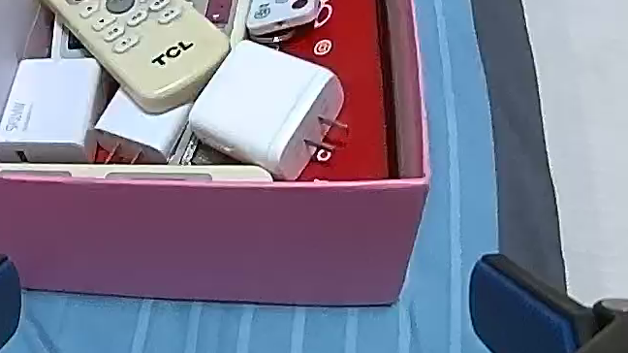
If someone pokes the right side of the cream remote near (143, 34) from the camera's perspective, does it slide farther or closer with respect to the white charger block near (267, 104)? farther
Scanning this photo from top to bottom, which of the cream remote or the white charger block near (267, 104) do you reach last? the white charger block
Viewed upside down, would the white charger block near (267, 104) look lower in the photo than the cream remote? no
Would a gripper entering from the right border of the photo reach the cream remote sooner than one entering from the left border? no
